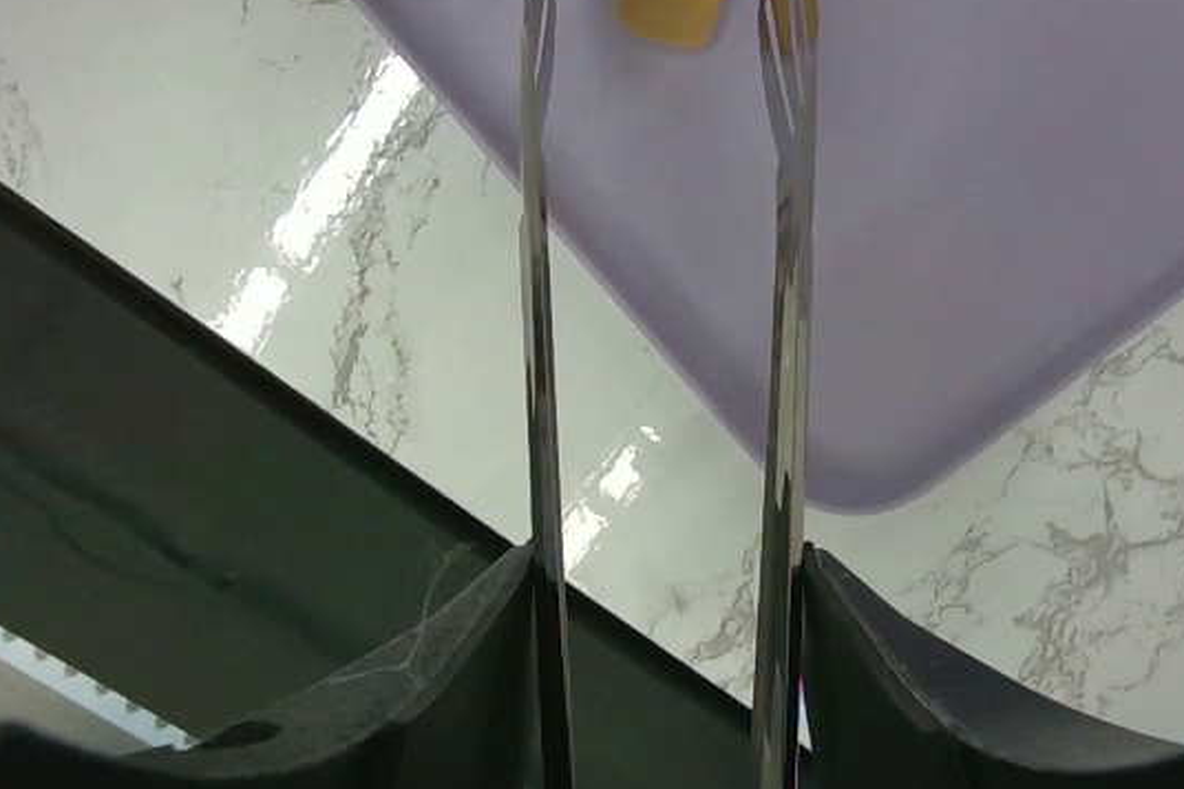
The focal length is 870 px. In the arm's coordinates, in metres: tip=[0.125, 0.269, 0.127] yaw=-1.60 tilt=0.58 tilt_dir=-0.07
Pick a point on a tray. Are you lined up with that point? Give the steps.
Tray: pixel (1076, 102)
Spot straight below the gripper: (662, 406)
Offset right in the picture ≈ 0.115 m
Offset up in the picture ≈ 0.085 m
Picture right, in the arm's axes = (cos(yaw), sin(yaw)) = (cos(-1.60), sin(-1.60)) = (-0.029, -1.000)
Picture up, in the arm's axes = (-sin(yaw), cos(yaw)) = (1.000, -0.029)
Move = offset right × picture right + offset up × picture up = 0.115 × (-0.029, -1.000) + 0.085 × (1.000, -0.029) = (0.082, -0.117) m
Goal = tip + move = (0.125, 0.269) + (0.082, -0.117) = (0.207, 0.152) m
Length of the move = √(0.082² + (-0.117)²) = 0.143 m
Lined up (within 0.02 m)? 0.143 ≥ 0.02, so no
